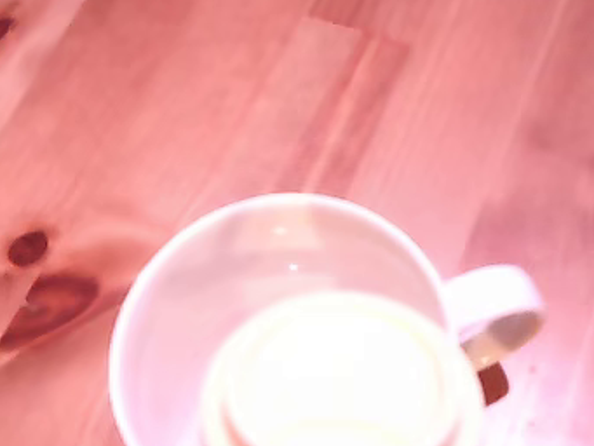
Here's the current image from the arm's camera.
Question: Is the capsule at pixel x=344, y=415 more distant from the camera than 20 cm? True or false?
Answer: False.

Question: Give me the depth of the point at x=178, y=40. Use centimetres. Number only.
Answer: 32.7

Question: How far back from the lens is the point at x=314, y=234, in centimetres? Number only.
Answer: 20.4

